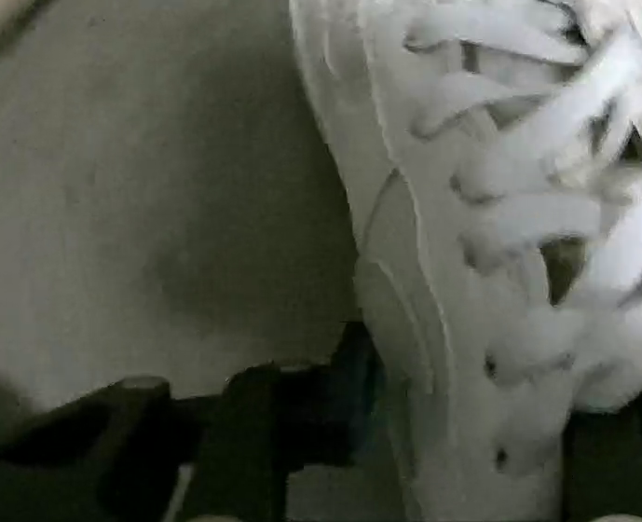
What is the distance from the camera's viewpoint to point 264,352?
209mm

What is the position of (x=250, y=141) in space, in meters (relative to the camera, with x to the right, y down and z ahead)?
(-0.022, -0.035, 0.206)

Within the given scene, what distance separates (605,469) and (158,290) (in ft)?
0.529

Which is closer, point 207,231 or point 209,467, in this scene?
point 209,467

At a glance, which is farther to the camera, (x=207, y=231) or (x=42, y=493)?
(x=207, y=231)

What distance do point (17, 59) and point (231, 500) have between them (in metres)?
0.184

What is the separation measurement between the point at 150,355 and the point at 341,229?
7.0 centimetres

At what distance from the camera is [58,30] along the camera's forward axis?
203 millimetres

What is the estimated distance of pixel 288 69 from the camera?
20.5 centimetres

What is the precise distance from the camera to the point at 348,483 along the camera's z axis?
0.207 m

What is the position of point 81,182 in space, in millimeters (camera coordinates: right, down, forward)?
(-75, -23, 206)

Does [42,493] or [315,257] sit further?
[315,257]

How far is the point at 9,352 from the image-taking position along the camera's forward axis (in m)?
0.208

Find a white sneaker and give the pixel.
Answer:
(484, 39)

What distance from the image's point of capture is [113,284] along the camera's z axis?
20.7 cm

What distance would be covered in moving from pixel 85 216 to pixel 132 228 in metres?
0.016

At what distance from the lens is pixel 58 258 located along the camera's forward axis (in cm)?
20.6

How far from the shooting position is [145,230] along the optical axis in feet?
0.678
